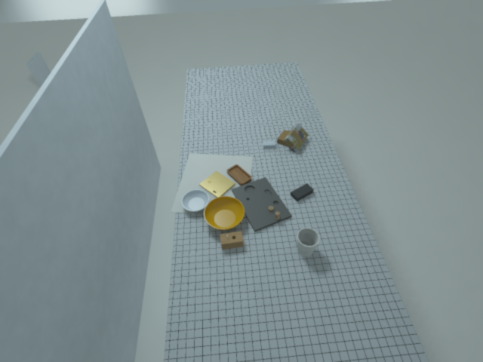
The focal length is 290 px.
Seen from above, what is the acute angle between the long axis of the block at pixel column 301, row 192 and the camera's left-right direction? Roughly 32 deg
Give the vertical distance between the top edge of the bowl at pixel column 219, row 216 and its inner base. Roughly 1.5 inches
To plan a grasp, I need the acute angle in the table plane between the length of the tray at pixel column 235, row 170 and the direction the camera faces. Roughly 38 deg
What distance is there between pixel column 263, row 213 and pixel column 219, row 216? Roughly 6.3 inches
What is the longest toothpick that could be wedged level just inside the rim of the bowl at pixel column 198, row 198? Roughly 3.8 inches
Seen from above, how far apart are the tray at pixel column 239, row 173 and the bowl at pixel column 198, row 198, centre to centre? Roughly 8.4 inches
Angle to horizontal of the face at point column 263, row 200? Roughly 1 deg
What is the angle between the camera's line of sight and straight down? Roughly 42 deg
